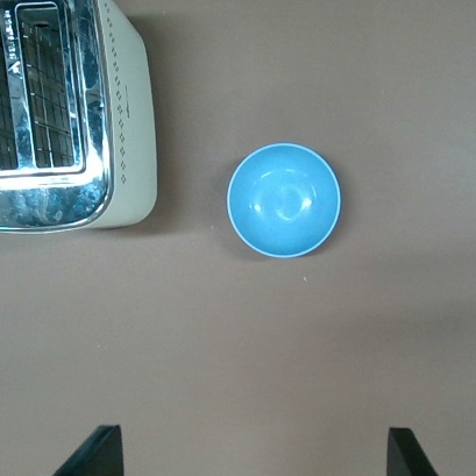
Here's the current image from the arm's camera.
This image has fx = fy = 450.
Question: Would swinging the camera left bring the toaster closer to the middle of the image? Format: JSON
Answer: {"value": "yes"}

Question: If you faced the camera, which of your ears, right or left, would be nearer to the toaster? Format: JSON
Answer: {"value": "right"}

